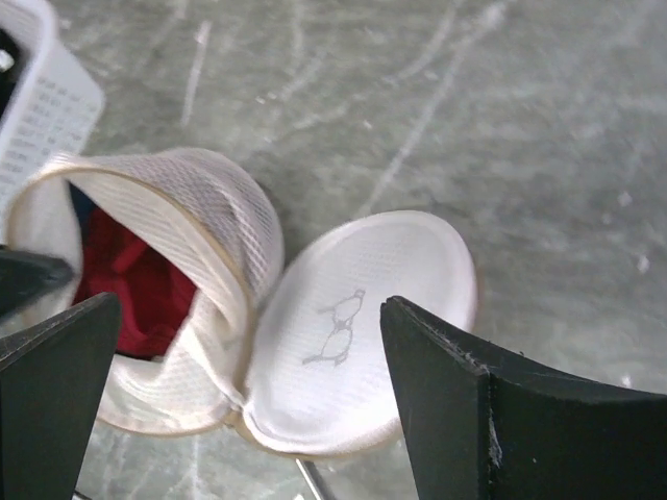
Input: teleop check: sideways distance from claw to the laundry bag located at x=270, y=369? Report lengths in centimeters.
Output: 0.7cm to the right, approximately.
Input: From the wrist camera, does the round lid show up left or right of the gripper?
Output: Right!
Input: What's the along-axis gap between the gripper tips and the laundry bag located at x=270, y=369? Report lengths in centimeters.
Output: The laundry bag located at x=270, y=369: 3.9cm.
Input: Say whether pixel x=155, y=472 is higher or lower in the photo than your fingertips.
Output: Pixel x=155, y=472 is lower in the photo.
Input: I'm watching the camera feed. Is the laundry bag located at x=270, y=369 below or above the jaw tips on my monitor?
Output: The laundry bag located at x=270, y=369 appears below the jaw tips in the picture.
